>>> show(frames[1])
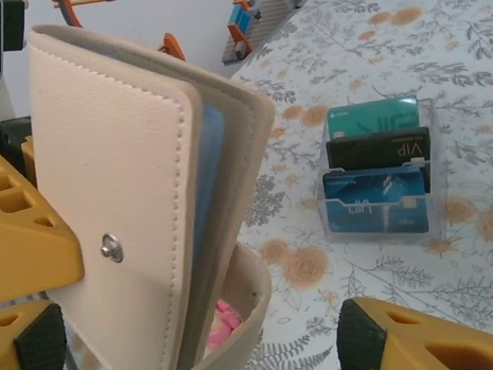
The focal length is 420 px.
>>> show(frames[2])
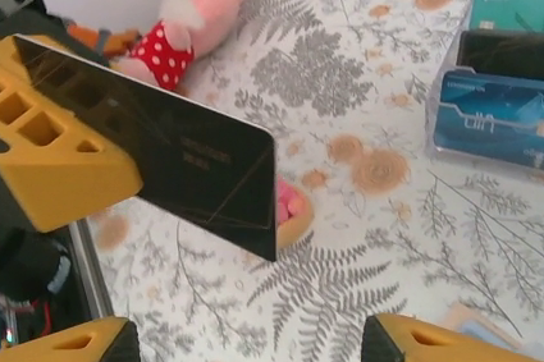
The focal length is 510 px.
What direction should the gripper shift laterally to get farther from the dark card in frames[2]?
right
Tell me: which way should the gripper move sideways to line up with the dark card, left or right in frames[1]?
right
